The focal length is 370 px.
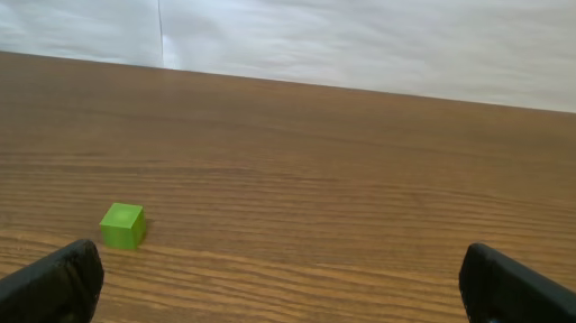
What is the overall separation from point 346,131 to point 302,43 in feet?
0.588

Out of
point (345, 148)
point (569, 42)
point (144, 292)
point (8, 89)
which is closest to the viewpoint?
point (144, 292)

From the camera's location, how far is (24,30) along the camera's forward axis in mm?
598

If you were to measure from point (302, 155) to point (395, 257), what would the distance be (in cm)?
16.7

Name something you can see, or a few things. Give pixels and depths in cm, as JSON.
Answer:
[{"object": "green cube", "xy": [124, 224], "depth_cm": 29.3}]

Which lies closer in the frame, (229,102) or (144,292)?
(144,292)

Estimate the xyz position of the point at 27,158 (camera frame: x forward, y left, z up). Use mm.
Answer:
(388, 282, 3)

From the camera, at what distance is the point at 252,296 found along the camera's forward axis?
28.1cm

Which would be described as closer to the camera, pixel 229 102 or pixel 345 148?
pixel 345 148

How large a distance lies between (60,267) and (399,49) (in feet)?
1.917

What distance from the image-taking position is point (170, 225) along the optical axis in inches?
12.99

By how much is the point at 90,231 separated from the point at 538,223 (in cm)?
43.7

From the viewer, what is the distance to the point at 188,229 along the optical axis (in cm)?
32.9

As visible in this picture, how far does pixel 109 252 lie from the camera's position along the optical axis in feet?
0.982

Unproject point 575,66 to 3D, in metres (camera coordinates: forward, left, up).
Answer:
(0.577, -0.453, 0.150)

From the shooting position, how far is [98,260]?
0.099 meters

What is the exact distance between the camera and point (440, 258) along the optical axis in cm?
33.1

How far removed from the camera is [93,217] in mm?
329
